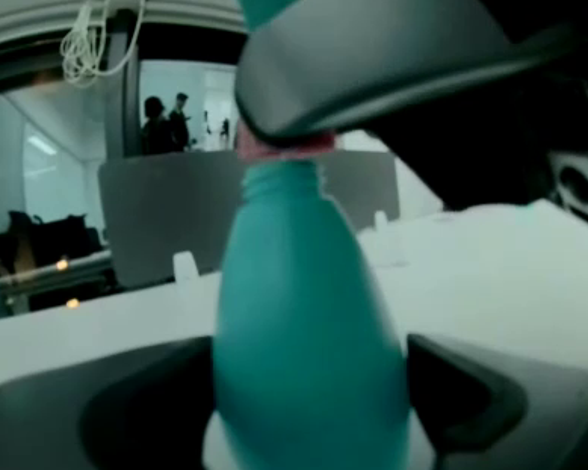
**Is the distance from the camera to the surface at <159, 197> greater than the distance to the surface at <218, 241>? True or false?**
false

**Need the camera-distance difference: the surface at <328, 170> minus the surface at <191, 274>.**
about 14.1 cm

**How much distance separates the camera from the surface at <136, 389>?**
about 4.6 cm

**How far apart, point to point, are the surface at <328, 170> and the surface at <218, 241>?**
about 32.3 cm

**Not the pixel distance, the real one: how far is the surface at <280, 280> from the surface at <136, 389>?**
about 4.8 cm

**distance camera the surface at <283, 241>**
about 6.5 cm

